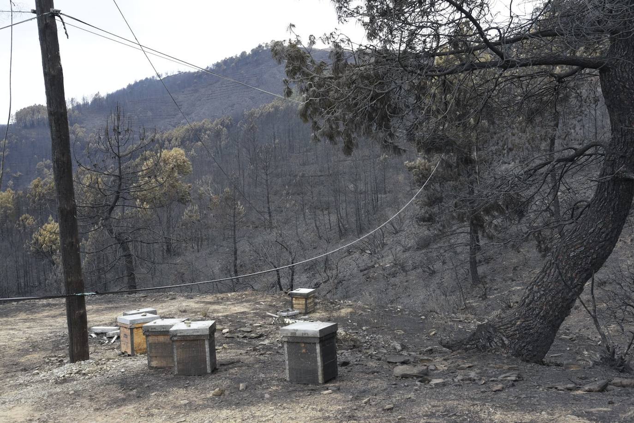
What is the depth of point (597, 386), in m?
4.215
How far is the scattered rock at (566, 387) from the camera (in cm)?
426.2
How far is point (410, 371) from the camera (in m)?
4.957
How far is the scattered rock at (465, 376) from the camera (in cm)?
470.7
